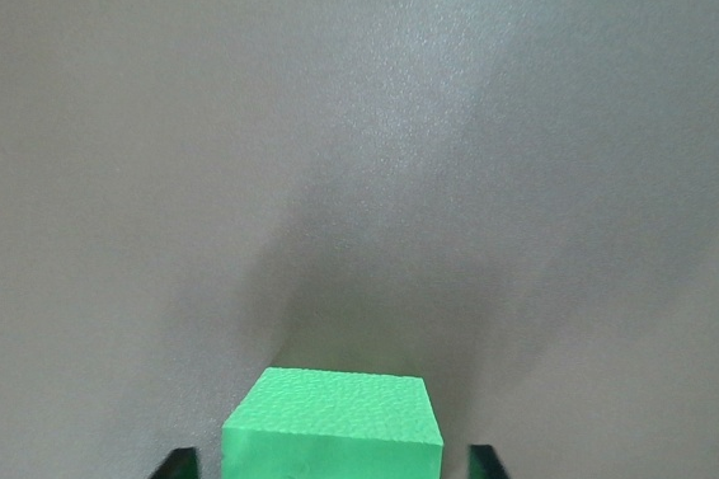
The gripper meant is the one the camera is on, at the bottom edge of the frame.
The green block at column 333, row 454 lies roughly 34 mm from the fingertips.
